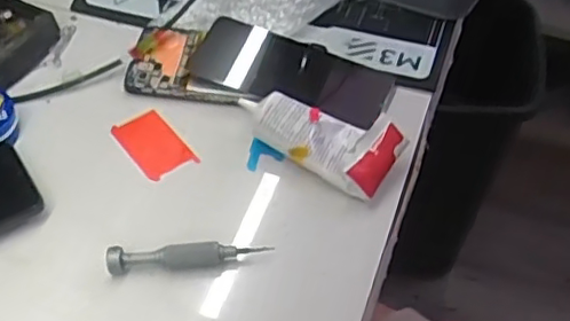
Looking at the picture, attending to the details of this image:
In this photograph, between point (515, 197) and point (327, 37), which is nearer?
point (327, 37)

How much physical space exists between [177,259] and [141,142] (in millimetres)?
122

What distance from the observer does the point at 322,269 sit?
18.11 inches

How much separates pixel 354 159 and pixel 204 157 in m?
0.116

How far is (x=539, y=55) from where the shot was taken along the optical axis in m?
1.451

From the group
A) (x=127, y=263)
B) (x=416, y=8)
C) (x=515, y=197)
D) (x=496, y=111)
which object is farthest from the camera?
(x=515, y=197)

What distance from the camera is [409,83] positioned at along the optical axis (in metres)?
0.580

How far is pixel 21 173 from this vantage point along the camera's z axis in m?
0.489

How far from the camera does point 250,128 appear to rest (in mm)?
520

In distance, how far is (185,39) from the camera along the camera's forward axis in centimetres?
59.2

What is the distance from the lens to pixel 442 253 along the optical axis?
4.061ft

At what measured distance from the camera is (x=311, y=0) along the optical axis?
60.9cm

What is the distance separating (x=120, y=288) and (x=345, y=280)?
0.149 m

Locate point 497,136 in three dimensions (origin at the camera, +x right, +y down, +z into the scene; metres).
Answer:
(0.318, -0.034, 1.030)

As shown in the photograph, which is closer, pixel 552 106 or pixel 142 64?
pixel 142 64

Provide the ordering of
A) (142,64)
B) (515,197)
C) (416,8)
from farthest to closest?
(515,197) → (416,8) → (142,64)

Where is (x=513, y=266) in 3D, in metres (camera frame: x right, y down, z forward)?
(0.463, 0.215, 1.373)

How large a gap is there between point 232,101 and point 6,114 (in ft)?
0.564

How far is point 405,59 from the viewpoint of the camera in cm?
59.1

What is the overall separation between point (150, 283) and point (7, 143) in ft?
0.528

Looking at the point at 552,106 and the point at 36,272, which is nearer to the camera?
the point at 36,272

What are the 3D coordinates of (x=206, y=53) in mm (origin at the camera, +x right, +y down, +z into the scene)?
(-73, -98, 641)

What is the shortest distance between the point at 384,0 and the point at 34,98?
31.9cm
